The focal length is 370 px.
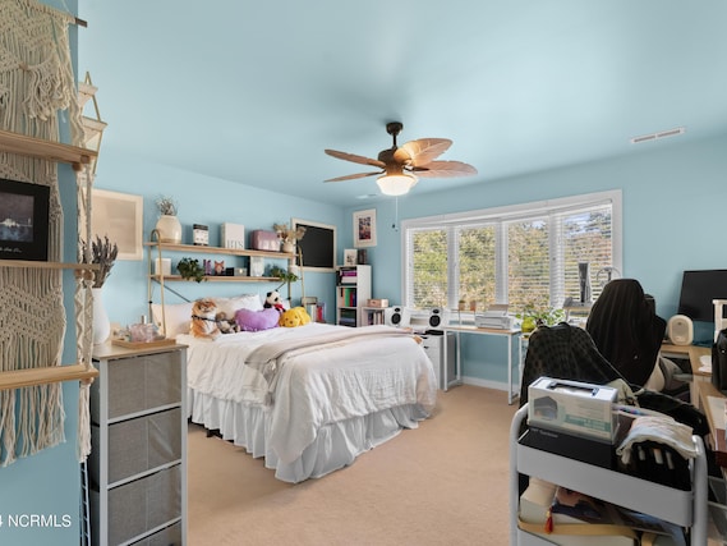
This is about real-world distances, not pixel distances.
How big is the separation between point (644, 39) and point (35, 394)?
289cm

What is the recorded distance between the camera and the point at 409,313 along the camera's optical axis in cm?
498

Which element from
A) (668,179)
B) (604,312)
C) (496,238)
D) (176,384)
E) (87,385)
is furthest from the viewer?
(496,238)

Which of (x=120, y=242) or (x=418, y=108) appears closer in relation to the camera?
(x=418, y=108)

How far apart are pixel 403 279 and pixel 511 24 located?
12.2ft

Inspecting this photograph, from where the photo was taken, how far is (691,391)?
224cm

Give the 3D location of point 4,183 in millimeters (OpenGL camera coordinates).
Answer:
(-1007, 251, -1047)

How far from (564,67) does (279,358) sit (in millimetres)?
2455

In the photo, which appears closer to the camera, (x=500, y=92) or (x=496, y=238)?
(x=500, y=92)

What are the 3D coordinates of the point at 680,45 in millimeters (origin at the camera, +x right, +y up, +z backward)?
(1599, 1148, -1867)

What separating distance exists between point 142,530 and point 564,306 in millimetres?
3406

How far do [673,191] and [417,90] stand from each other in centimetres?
264

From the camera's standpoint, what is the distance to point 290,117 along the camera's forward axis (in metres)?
2.69

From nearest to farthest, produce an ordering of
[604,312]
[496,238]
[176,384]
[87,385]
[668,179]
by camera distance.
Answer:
[87,385], [176,384], [604,312], [668,179], [496,238]

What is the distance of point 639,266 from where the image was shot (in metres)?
3.46

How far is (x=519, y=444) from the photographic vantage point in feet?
3.71

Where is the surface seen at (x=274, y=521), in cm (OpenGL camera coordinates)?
(-47, -131, -197)

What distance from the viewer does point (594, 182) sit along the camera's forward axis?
3.71m

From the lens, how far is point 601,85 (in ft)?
7.37

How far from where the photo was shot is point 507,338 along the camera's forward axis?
4144mm

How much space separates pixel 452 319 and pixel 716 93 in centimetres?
319

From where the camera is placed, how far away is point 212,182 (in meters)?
4.29

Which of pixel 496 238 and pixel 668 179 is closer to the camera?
pixel 668 179
